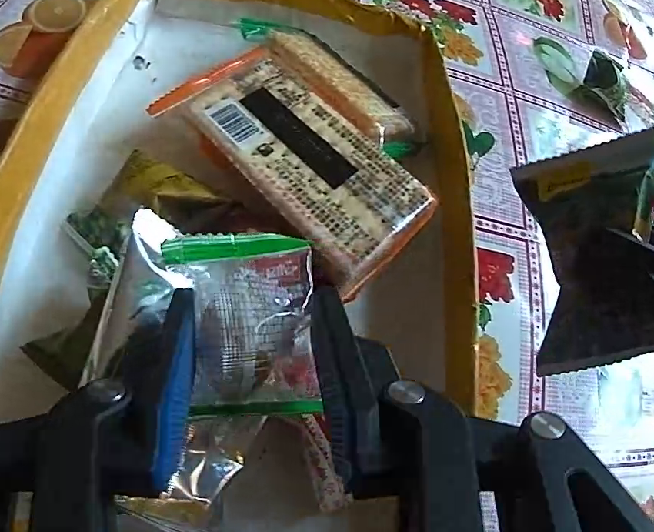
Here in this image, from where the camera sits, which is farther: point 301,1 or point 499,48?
point 499,48

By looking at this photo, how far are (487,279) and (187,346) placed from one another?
174 millimetres

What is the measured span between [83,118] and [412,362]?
0.637 feet

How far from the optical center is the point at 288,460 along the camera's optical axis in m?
0.171

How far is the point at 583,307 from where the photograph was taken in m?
0.129

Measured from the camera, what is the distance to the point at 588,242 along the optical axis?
0.128 meters

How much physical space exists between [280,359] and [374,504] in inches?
3.75

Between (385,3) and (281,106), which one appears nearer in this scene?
(281,106)

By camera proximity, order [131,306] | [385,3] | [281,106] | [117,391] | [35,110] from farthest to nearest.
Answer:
[385,3] → [281,106] → [35,110] → [131,306] → [117,391]

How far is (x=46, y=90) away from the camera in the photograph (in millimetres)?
165

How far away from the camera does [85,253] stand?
18.5 cm

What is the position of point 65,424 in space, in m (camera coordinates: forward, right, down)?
(0.066, -0.041, 0.028)

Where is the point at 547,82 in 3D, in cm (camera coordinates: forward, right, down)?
(32.9, 18.1, -13.6)

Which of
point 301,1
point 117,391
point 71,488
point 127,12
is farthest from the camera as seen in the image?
point 301,1

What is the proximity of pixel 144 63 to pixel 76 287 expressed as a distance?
0.141 m

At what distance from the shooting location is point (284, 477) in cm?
16.7

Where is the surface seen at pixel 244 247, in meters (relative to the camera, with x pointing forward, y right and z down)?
(0.121, -0.021, -0.005)

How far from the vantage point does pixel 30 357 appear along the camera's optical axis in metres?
0.151

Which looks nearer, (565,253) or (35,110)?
(565,253)

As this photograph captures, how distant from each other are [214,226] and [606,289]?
0.457 ft

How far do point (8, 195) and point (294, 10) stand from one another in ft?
0.666

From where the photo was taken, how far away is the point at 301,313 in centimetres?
11.9

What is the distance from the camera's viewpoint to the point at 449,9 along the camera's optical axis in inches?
13.72
